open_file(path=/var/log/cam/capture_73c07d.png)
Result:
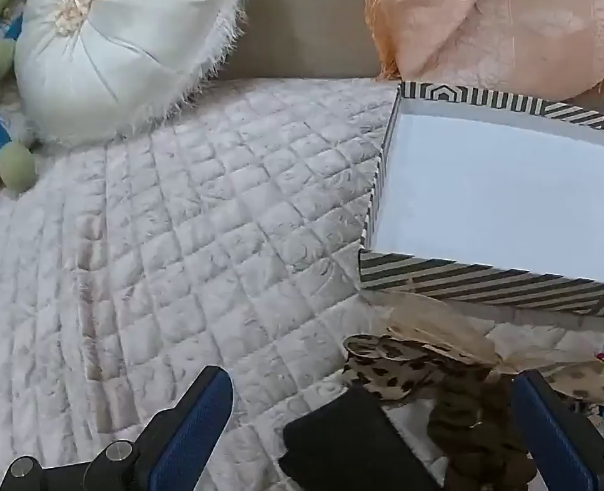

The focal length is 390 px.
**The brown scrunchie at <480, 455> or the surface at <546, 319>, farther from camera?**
The surface at <546, 319>

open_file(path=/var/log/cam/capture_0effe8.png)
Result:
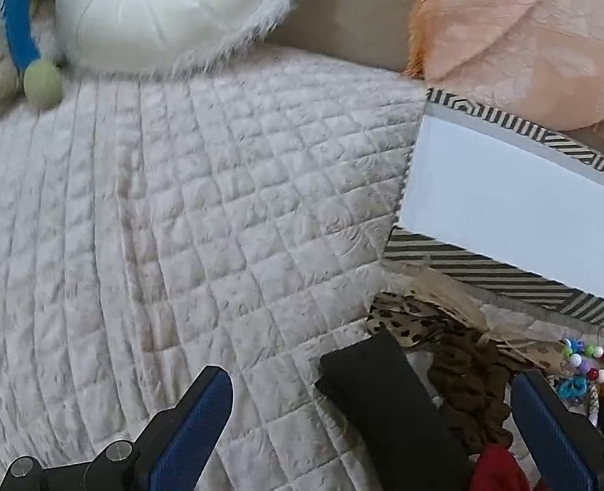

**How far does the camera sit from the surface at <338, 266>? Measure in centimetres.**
About 27.5 cm

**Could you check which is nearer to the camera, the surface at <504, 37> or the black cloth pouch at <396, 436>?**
The black cloth pouch at <396, 436>

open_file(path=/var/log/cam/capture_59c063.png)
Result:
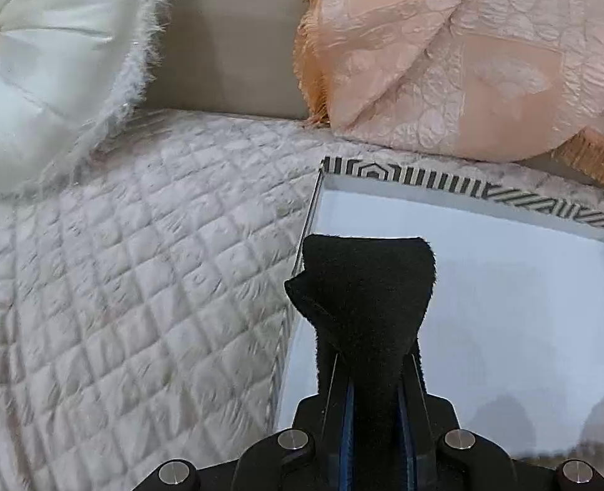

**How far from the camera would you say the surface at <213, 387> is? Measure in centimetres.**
About 23.6 cm

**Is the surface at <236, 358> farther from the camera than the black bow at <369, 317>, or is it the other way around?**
The surface at <236, 358>

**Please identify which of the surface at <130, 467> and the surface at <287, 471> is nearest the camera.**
The surface at <287, 471>

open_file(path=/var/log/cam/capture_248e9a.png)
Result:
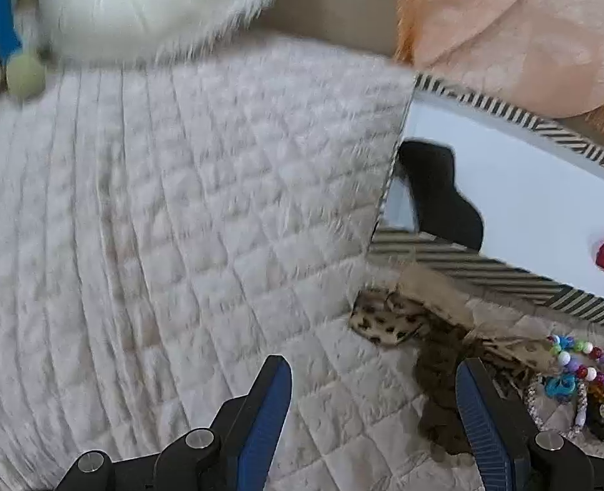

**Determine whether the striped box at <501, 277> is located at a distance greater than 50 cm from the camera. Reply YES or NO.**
NO

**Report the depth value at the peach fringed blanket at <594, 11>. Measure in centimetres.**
About 30.7 cm

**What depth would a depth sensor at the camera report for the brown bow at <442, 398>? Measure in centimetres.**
About 19.3 cm

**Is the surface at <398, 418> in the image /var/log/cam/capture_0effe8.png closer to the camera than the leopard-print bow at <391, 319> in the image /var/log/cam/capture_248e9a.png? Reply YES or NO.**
YES

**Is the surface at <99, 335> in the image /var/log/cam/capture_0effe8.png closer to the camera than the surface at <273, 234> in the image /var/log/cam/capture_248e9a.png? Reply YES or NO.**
YES

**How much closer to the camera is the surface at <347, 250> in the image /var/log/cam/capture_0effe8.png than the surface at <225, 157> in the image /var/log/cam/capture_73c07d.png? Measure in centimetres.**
7.7 cm

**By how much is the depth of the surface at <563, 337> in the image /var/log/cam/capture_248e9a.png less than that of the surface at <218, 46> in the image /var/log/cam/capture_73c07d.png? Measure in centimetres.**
15.6 cm

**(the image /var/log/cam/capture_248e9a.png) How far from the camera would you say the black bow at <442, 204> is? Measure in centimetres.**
About 26.3 cm

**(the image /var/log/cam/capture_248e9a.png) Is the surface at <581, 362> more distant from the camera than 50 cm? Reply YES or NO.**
NO

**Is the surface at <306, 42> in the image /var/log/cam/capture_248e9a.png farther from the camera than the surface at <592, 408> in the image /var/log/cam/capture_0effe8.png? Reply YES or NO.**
YES

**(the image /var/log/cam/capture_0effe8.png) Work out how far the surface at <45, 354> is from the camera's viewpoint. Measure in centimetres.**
About 21.7 cm

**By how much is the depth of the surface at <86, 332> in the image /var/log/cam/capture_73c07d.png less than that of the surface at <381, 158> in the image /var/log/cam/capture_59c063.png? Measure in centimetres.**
15.2 cm

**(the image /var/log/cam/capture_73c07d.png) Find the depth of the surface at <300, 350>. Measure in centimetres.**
About 20.8 cm

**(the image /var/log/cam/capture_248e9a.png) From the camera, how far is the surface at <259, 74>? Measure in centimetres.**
About 41.4 cm

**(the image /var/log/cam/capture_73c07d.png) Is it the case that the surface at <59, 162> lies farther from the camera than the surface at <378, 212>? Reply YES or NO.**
YES

